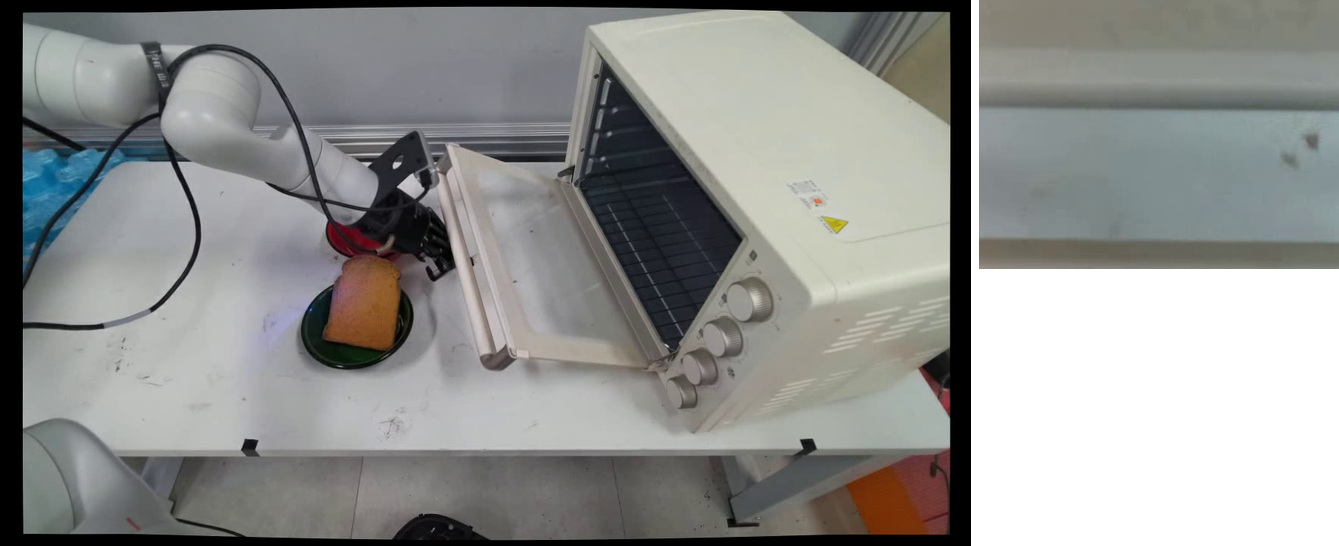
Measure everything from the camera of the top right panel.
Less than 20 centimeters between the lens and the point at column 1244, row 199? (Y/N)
N.
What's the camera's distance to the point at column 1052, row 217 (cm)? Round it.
29
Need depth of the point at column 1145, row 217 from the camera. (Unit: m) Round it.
0.29
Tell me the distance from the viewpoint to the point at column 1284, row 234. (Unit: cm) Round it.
28
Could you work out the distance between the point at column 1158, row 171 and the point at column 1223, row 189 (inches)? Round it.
1
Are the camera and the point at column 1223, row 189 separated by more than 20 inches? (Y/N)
N.
